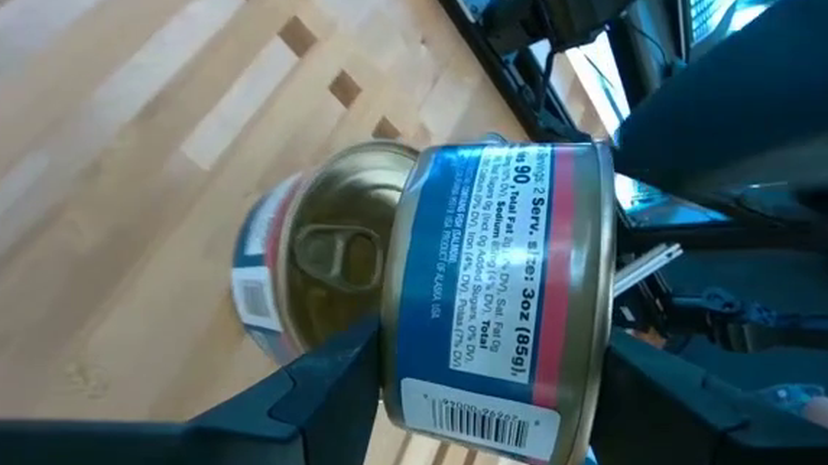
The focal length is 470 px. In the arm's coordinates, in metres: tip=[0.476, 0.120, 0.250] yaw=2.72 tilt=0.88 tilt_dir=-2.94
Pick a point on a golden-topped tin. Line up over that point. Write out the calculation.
Golden-topped tin: at (322, 266)
Where the gripper would land: (274, 320)
Error right in the picture ≈ -0.009 m, after correcting for the viewing angle (in raw pixels, the point is right of the landing spot)
Error up in the picture ≈ 0.017 m
Picture right, in the arm's axes = (cos(yaw), sin(yaw)) = (cos(2.72), sin(2.72)) = (-0.912, 0.409)
Picture up, in the arm's axes = (-sin(yaw), cos(yaw)) = (-0.409, -0.912)
Move = error right × picture right + error up × picture up = -0.009 × (-0.912, 0.409) + 0.017 × (-0.409, -0.912) = (0.001, -0.019) m
Target = tip + move = (0.476, 0.120) + (0.001, -0.019) = (0.477, 0.101) m
Length of the move = √(0.001² + (-0.019)²) = 0.019 m
Already lined up (within 0.02 m)? 0.019 < 0.02, so yes
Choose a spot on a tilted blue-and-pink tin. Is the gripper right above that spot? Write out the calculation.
Tilted blue-and-pink tin: at (497, 296)
Where the gripper would land: (274, 320)
Error right in the picture ≈ -0.016 m, after correcting for the viewing angle (in raw pixels, the point is right of the landing spot)
Error up in the picture ≈ 0.007 m
Picture right, in the arm's axes = (cos(yaw), sin(yaw)) = (cos(2.72), sin(2.72)) = (-0.912, 0.409)
Picture up, in the arm's axes = (-sin(yaw), cos(yaw)) = (-0.409, -0.912)
Move = error right × picture right + error up × picture up = -0.016 × (-0.912, 0.409) + 0.007 × (-0.409, -0.912) = (0.012, -0.013) m
Target = tip + move = (0.476, 0.120) + (0.012, -0.013) = (0.488, 0.107) m
Length of the move = √(0.012² + (-0.013)²) = 0.018 m
Lined up (within 0.02 m)? 0.018 < 0.02, so yes
